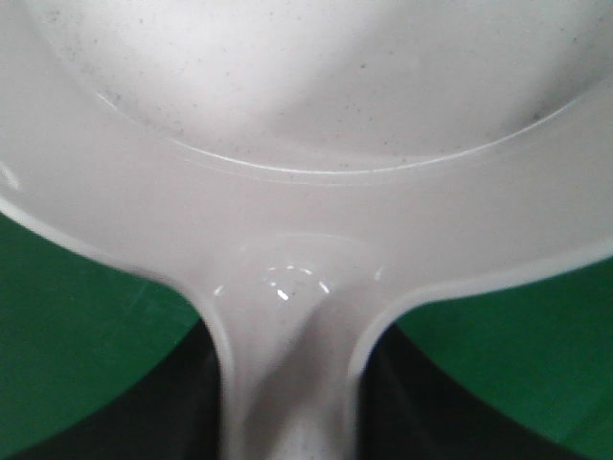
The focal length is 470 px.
lens-to-dustpan near x=306, y=144 distance ... 14.7 centimeters
the spot at x=165, y=218-the spot at x=381, y=175 closer to camera ... The spot at x=165, y=218
depth at the spot at x=406, y=440 ... 6.2 centimeters
the spot at x=197, y=330/the spot at x=194, y=104 closer to camera ... The spot at x=197, y=330
depth at the spot at x=228, y=333 ... 9.1 centimeters
camera range to the spot at x=266, y=18 ... 13.8 centimeters
